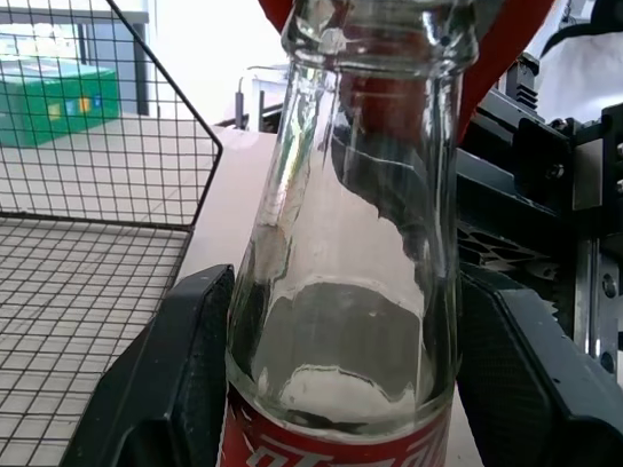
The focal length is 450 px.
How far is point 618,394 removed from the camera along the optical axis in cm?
6.1

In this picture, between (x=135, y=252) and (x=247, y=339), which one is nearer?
(x=247, y=339)

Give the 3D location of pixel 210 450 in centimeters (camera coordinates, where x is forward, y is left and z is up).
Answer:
(7.2, 1.6, -3.5)

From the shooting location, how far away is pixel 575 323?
11.0 centimetres

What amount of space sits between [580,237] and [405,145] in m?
0.07

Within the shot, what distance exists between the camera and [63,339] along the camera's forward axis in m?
0.22

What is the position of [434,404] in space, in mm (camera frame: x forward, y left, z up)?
(74, -20, -28)

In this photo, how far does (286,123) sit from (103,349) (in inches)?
7.40

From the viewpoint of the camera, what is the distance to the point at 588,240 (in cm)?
11.2

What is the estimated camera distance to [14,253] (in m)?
0.29

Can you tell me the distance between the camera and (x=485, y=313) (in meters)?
0.08

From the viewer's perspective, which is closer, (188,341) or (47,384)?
(188,341)

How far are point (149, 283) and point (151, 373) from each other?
0.23m

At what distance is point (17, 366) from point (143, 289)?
0.261 feet

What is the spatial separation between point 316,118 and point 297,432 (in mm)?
50

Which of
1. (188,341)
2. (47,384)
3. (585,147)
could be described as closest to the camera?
(188,341)

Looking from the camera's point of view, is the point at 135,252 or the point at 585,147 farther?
the point at 135,252

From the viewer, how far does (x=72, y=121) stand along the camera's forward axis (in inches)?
20.63

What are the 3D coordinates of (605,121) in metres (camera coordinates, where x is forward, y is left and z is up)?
(0.118, -0.075, 0.028)

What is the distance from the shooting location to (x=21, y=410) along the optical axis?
0.18 metres

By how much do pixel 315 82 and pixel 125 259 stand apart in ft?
0.84

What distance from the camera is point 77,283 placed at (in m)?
0.27

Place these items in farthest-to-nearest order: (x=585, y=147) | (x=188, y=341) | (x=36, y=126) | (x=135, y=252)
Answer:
(x=36, y=126) → (x=135, y=252) → (x=585, y=147) → (x=188, y=341)
